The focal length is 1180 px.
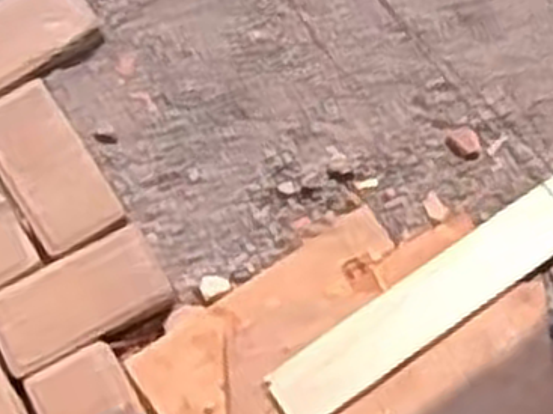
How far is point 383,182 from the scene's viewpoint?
1478 millimetres

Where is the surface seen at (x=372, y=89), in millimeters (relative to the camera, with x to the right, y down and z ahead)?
(123, -150, 1506)

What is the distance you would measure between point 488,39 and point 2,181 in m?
0.635

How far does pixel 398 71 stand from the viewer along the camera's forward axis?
1.503 meters

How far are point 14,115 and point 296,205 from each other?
364 mm

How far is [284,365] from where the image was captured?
4.593ft

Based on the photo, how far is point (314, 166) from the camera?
1.484 meters

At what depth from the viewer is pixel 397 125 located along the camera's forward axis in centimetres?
149.3

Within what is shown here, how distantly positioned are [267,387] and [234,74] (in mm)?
405

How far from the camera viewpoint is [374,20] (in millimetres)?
1512

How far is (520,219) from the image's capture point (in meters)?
1.448

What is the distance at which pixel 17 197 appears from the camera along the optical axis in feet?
4.706

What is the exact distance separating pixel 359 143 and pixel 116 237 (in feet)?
1.063

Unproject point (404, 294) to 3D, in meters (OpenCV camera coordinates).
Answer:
(0.155, 0.106, 1.423)

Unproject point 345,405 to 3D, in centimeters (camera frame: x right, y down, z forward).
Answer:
(8.2, 23.5, 139.8)

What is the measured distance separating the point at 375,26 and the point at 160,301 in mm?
446

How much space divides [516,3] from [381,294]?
0.431 m

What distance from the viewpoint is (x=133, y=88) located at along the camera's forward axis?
1.505 m
